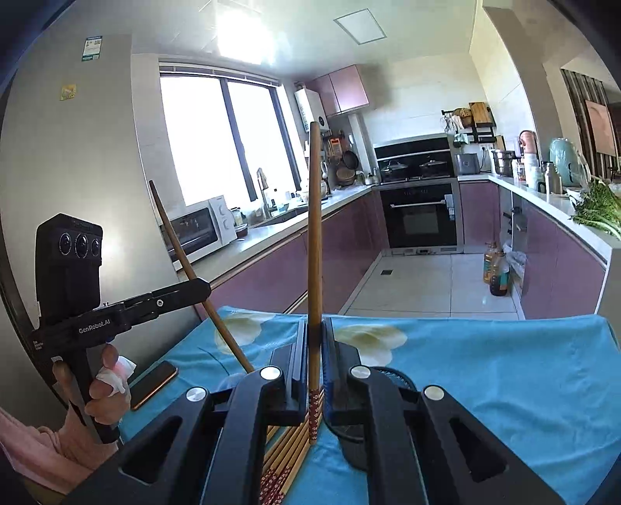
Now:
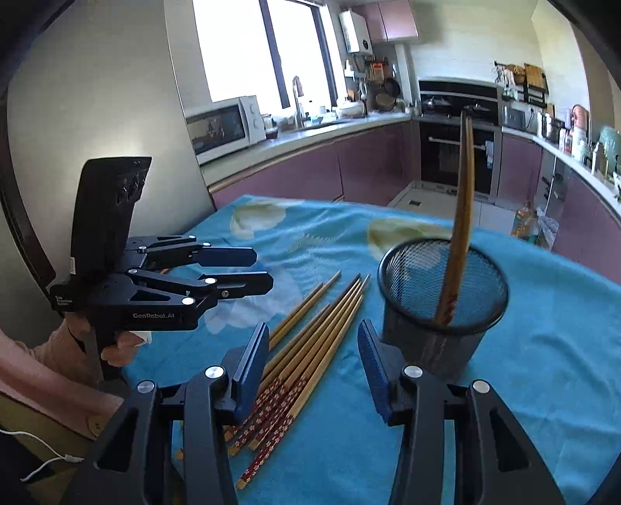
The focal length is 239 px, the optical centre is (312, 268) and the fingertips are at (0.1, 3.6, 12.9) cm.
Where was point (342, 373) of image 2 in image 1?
[316, 461]
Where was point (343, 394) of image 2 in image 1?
[318, 477]
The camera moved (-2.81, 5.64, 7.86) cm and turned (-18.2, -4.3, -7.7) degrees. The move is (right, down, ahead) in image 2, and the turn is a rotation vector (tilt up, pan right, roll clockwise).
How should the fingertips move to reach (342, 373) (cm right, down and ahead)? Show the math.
Match in image 1: (316, 461)
Lens distortion: too large to triangulate
Depth by eye ≈ 19.0 cm
Right of the camera ≈ 2.6 cm
Down from the camera ≈ 8.9 cm
Offset = (right, down, depth) − fingertips = (2.6, 8.9, 19.0) − (0.1, 3.6, 12.9) = (2.5, 5.3, 6.1) cm
Would the fingertips close on that exact spot? no
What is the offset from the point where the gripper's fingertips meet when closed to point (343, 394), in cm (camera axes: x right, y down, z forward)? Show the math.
Match in image 1: (318, 477)
Lens distortion: too large to triangulate
Depth by eye ≈ 17.4 cm
Right of the camera ≈ 2.5 cm
Down from the camera ≈ 10.2 cm
Offset = (right, down, depth) − fingertips = (2.5, 10.2, 17.4) − (0.1, 3.6, 12.9) = (2.4, 6.6, 4.5) cm
Would the fingertips close on that exact spot? no
